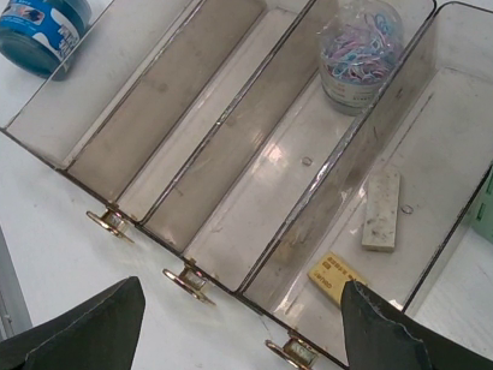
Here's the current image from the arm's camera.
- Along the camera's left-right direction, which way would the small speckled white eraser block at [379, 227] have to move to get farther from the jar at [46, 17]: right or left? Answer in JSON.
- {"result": "right"}
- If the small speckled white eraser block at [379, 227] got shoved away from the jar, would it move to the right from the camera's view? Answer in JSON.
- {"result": "yes"}
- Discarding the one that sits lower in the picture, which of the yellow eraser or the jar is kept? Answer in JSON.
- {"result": "the jar"}
